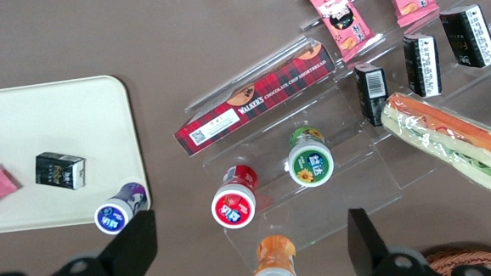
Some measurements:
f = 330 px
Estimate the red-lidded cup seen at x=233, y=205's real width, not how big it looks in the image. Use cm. 5.0 centimetres.
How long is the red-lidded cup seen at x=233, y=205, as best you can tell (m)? 0.091 metres.
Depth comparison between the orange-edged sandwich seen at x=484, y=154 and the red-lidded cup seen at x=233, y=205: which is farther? The red-lidded cup.
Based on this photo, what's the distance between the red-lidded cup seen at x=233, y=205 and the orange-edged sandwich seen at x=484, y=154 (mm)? 283 millimetres.
